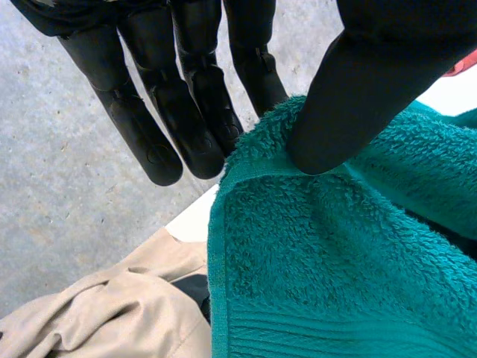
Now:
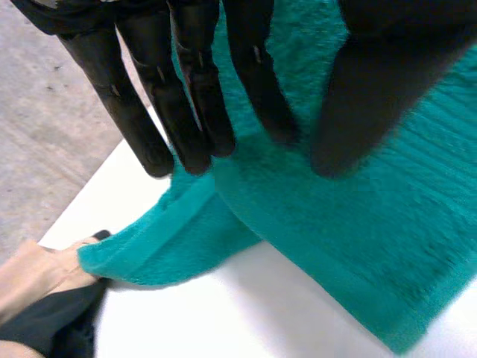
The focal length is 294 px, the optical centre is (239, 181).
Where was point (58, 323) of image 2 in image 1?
[204, 294]
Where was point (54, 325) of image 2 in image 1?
[202, 294]
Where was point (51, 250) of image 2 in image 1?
[175, 238]
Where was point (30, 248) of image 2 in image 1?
[162, 234]
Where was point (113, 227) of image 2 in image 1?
hidden
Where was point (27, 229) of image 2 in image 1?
[158, 216]
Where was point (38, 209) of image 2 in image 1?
[168, 204]
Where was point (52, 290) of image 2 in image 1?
[195, 271]
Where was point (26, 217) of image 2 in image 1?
[159, 208]
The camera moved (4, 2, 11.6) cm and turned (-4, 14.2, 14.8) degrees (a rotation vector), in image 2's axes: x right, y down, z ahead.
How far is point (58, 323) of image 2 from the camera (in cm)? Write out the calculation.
Match in image 1: (204, 294)
Lens distortion: small
Corrected for the turn = (204, 294) rotated by (4, -14.2, -14.8) degrees = (158, 291)
Parallax in x = 158 - 58 = 100 px
Pixels from centre = 158 - 239 = -81 px
Depth = (focal length * move right - pixels from centre * move ahead) / parallax = (294 * 4 - (-81) * 11.6) / 100 = (1176 - (-939.6)) / 100 = 2115.6 / 100 = 21.2 cm
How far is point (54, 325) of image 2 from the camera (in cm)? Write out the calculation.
Match in image 1: (202, 294)
Lens distortion: small
Corrected for the turn = (202, 294) rotated by (4, -14.2, -14.8) degrees = (156, 292)
Parallax in x = 156 - 54 = 102 px
Pixels from centre = 156 - 239 = -83 px
Depth = (focal length * move right - pixels from centre * move ahead) / parallax = (294 * 4 - (-83) * 11.6) / 102 = (1176 - (-962.8)) / 102 = 2138.8 / 102 = 21.0 cm
